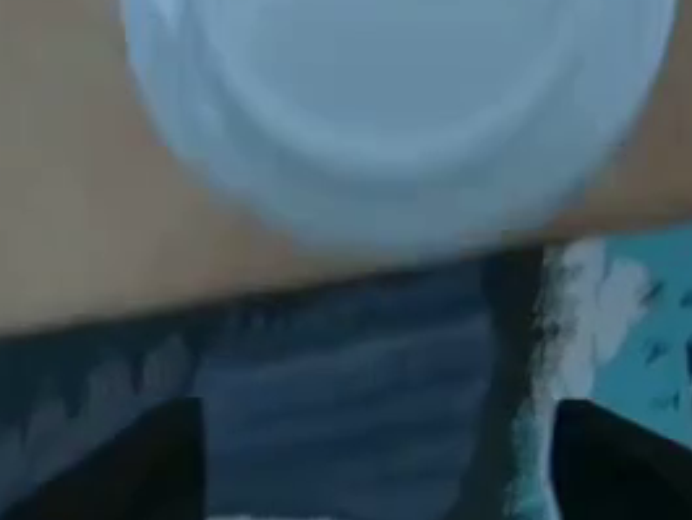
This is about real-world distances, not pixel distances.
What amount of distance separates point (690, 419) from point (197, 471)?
0.110 meters

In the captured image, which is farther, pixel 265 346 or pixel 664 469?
pixel 265 346

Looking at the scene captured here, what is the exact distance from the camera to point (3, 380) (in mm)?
177

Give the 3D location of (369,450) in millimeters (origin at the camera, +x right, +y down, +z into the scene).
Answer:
(5, 39, 172)

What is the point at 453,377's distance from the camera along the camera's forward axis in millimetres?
170

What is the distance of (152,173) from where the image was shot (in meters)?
0.176

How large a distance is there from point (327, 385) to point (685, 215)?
7.8 centimetres

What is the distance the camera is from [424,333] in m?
0.170

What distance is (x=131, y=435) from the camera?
0.091 meters

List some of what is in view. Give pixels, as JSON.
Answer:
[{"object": "white-lidded jar", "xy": [398, 9]}]

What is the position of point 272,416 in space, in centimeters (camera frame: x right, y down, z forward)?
(-1.5, 3.2, 17.2)

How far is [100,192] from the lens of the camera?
0.580 ft

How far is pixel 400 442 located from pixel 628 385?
4.6cm

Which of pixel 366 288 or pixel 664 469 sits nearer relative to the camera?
pixel 664 469

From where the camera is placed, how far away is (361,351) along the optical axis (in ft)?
0.559

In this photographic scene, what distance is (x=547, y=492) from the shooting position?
0.558 ft

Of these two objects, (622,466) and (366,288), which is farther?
(366,288)

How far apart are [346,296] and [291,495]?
0.140 ft
